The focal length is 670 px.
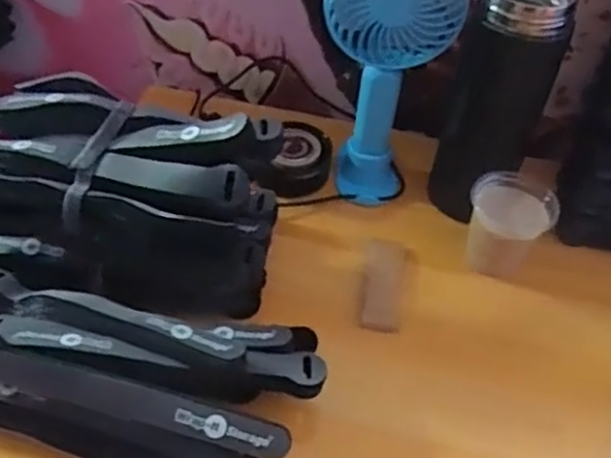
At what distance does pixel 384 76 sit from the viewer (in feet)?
1.82

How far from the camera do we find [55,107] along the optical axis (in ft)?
1.55

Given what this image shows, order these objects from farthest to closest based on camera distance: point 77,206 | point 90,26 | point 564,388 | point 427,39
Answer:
point 90,26, point 427,39, point 564,388, point 77,206

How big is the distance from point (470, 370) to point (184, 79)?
1.462 ft

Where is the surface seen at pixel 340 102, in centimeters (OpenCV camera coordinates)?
(3.7, -13.2, 69.6)

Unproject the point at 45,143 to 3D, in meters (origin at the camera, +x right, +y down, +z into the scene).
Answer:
(-0.180, -0.059, 0.460)

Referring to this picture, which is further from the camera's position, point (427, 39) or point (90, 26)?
point (90, 26)

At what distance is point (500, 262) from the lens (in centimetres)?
54.5

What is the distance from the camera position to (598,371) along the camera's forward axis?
498 millimetres

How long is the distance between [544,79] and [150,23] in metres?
0.41

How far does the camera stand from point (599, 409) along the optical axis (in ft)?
1.55

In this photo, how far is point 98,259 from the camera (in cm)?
46.6

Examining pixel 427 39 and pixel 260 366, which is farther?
pixel 427 39

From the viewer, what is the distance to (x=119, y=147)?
45.7 centimetres

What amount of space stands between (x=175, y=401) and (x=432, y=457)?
0.556 feet

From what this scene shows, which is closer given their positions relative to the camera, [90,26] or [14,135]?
[14,135]

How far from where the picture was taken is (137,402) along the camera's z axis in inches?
15.70

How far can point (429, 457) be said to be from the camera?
43.4 centimetres

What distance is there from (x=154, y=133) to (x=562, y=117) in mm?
404

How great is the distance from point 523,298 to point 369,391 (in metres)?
0.17

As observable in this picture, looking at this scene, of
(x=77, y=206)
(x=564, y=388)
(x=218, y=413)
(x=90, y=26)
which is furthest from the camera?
(x=90, y=26)

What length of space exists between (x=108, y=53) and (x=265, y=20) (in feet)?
0.63

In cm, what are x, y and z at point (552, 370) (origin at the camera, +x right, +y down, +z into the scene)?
(18.1, 10.4, 49.6)
